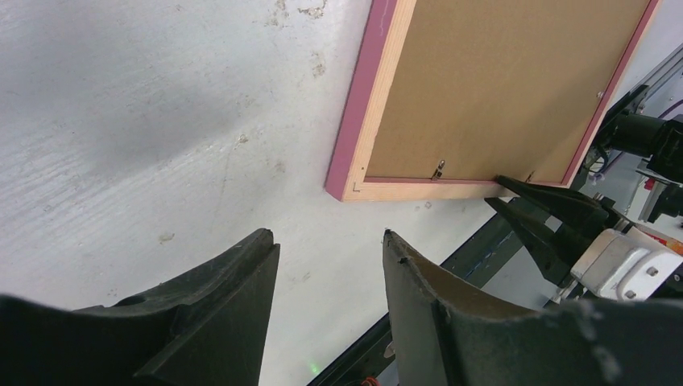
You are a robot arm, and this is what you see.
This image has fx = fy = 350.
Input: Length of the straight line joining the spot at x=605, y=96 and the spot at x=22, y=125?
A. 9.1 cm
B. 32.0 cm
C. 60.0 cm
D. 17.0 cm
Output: C
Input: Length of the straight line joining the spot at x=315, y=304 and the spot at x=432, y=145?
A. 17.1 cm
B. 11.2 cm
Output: A
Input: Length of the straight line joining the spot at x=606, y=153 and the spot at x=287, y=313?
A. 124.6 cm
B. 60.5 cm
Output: B
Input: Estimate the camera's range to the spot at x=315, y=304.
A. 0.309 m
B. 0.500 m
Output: A
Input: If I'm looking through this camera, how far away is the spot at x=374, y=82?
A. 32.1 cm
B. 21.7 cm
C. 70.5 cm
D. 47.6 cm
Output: B
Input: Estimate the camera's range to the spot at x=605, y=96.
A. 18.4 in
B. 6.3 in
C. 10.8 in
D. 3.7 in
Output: A
